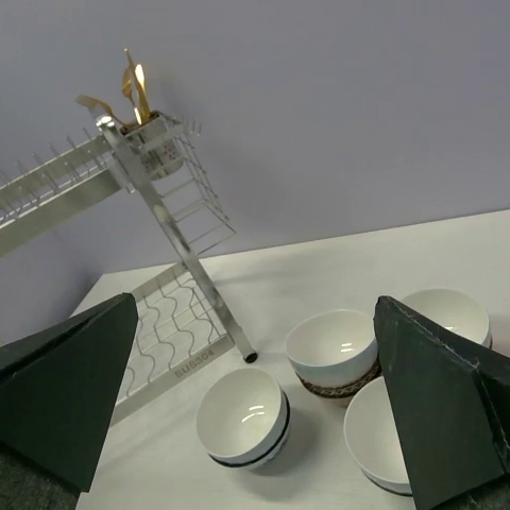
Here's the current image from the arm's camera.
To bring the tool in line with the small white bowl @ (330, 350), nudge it right.
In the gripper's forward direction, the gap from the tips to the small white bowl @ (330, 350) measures 0.175 m.
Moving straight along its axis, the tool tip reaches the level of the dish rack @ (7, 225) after 0.245 m.
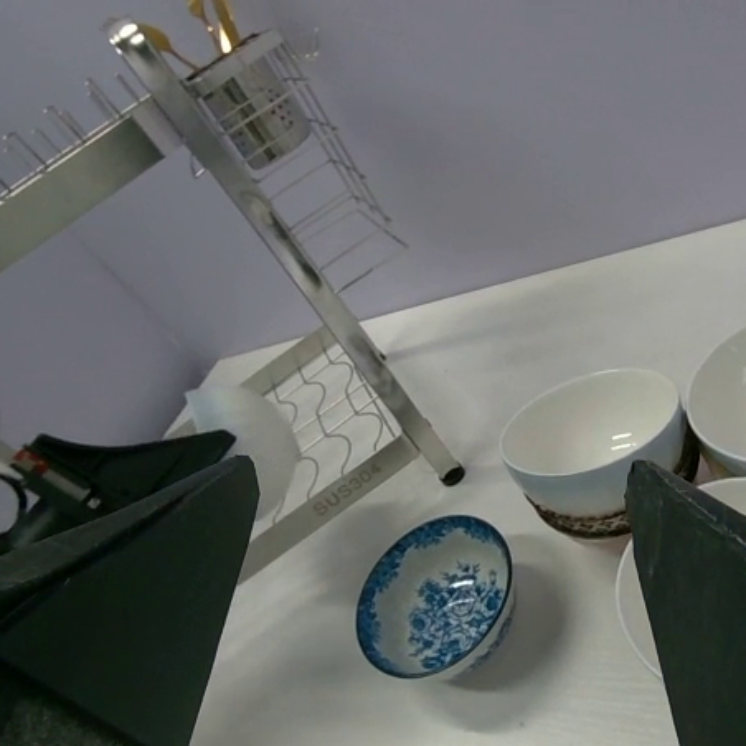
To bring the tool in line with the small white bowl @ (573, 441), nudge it right.
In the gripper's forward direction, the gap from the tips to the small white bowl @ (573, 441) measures 0.182 m.
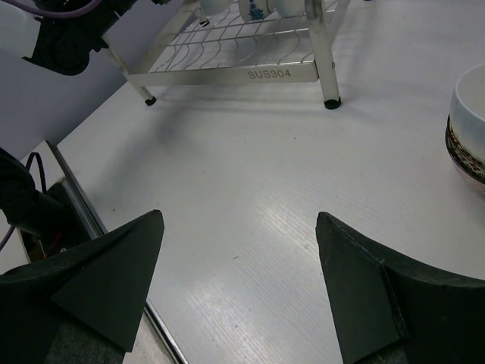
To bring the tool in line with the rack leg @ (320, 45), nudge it right.
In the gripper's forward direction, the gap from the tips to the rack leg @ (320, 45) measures 0.263 m.
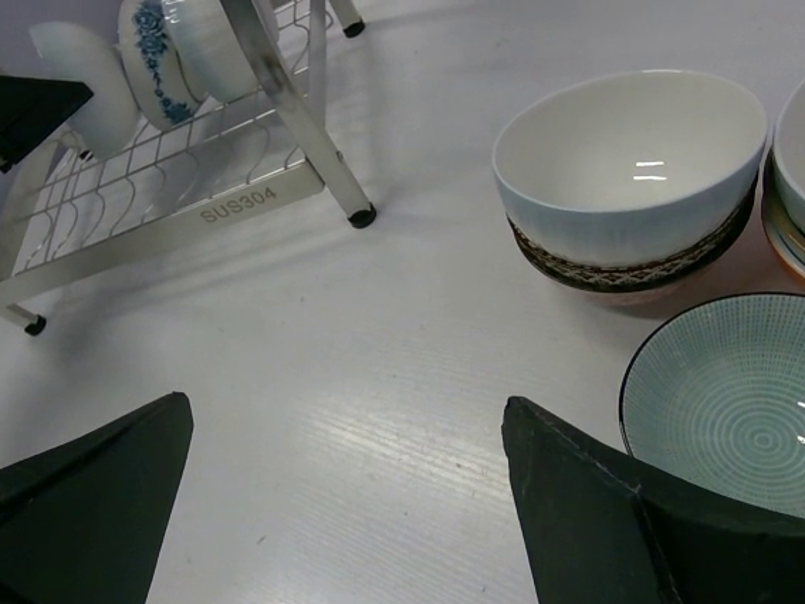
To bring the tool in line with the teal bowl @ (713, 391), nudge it right.
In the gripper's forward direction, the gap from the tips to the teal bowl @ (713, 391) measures 0.070 m.
